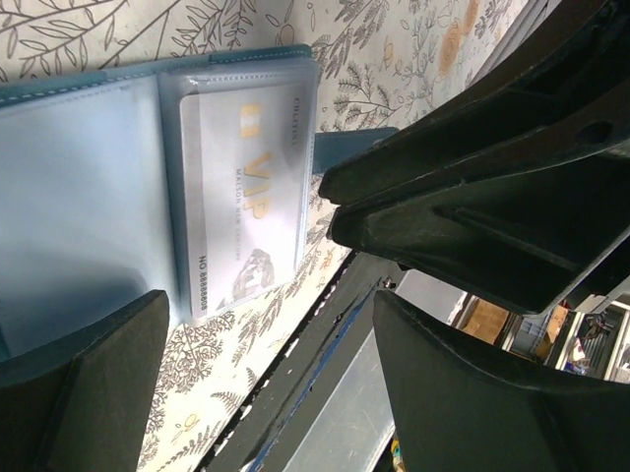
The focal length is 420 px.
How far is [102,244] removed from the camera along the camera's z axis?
12.0 centimetres

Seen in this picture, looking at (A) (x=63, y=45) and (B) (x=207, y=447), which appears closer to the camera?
(A) (x=63, y=45)

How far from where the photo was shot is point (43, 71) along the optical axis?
0.101 meters

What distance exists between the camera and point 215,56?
0.143m

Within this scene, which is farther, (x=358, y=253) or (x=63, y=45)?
(x=358, y=253)

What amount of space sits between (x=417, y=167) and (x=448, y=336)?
3.17 inches

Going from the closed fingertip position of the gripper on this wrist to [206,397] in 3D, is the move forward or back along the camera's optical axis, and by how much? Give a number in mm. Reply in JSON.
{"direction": "forward", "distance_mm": 67}

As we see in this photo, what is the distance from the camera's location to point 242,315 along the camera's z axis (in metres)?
0.218

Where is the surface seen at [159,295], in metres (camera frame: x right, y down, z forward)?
(-0.051, 0.019, 0.134)

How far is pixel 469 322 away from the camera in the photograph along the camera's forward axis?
3824mm

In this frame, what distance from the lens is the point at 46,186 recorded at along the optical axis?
0.100 metres

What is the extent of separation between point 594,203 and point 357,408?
39.9 centimetres

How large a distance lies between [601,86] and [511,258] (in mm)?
62

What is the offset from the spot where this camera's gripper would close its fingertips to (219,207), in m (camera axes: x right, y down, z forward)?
(-0.019, -0.030, 0.001)

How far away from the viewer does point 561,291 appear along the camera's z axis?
5.78 inches

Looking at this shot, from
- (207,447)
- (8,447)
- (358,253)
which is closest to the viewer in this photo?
(8,447)

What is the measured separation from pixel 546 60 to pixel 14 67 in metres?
0.157

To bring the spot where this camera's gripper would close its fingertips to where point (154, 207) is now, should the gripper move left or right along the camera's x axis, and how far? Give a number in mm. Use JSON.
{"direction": "left", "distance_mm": 36}

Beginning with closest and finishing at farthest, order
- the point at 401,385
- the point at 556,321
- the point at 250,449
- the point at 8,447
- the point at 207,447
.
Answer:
the point at 8,447
the point at 401,385
the point at 207,447
the point at 250,449
the point at 556,321

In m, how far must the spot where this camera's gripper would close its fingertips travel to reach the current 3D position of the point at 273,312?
0.099

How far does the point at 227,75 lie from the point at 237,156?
0.027 meters

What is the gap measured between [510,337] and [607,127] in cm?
399.9

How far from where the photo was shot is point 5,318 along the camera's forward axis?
0.102 meters

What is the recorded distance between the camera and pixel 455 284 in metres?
0.155

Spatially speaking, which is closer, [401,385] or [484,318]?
[401,385]

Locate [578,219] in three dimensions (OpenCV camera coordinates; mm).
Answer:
(82, -5, 140)

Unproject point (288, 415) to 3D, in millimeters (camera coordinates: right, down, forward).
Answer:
(-20, 134, 312)
